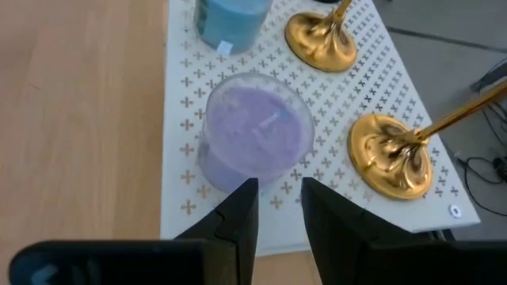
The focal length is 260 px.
Suppose the brass candlestick @ (321, 43) were carried across to the other side of the gripper. Would the gripper then be to the left of it, as the camera sees it?
[1] no
[2] yes
[1] no
Suppose you tipped the photo onto its side so its top edge faced right. Which of the brass candlestick @ (321, 43) or the small round lavender candle jar @ (257, 135) would sit nearer the right edge?
[1] the small round lavender candle jar
[2] the brass candlestick
[2] the brass candlestick
A pointer held at the brass candlestick @ (321, 43) should indicate the blue jar @ (227, 19). Which way in the image does it aim horizontally, left or right?
[1] right
[2] left
[2] left
A shout from the camera bounces off each object. Which of the small round lavender candle jar @ (257, 135) or the brass candlestick @ (321, 43) sends its echo back slower?
[1] the brass candlestick
[2] the small round lavender candle jar
[1] the brass candlestick
With one ping from a sonar on the camera, would it pick up the echo off the small round lavender candle jar @ (257, 135) after the one off the brass candlestick @ (321, 43)?
[1] no
[2] yes
[1] no
